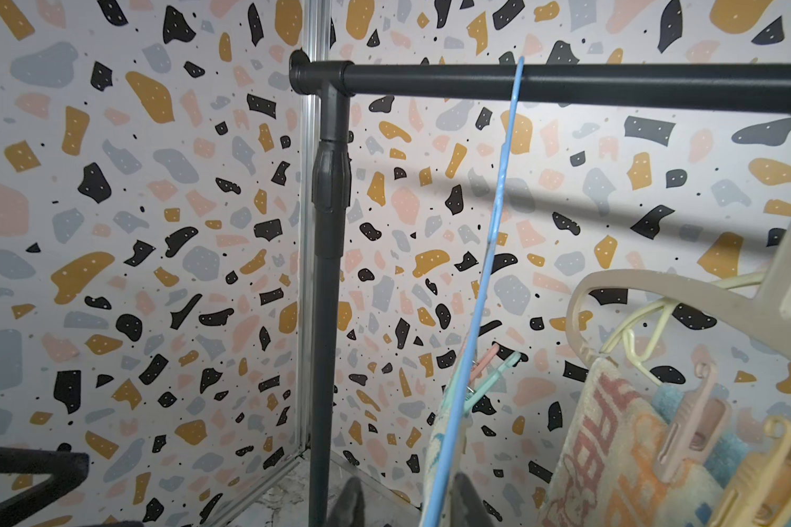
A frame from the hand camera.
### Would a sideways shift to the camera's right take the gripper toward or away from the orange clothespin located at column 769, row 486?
Toward

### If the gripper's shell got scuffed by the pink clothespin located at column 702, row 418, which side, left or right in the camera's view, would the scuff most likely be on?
Right

